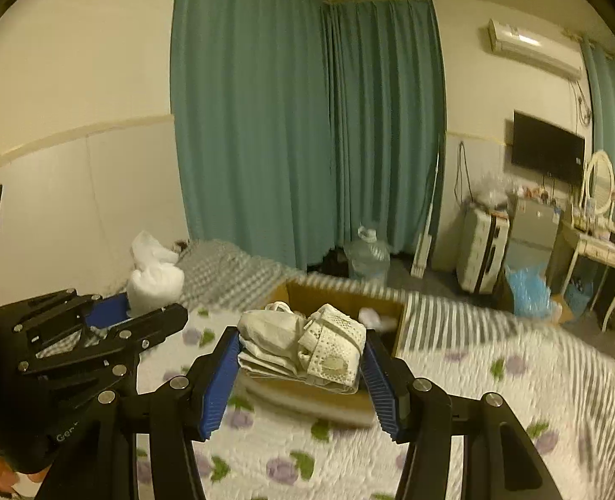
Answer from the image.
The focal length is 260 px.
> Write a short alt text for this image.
Robot grippers holding folded cloth above a bed
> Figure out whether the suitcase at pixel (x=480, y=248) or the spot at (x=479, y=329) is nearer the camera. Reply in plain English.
The spot at (x=479, y=329) is in front.
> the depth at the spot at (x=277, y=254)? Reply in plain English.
I'd estimate 1598 mm.
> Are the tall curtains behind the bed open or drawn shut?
The tall curtains are drawn shut.
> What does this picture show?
A black gripper with blue pads holds a folded cream-coloured cloth item over an open box on a flower-patterned bed, while another gripper at the left holds a white bundle, in a room with green curtains and a wall-mounted TV.
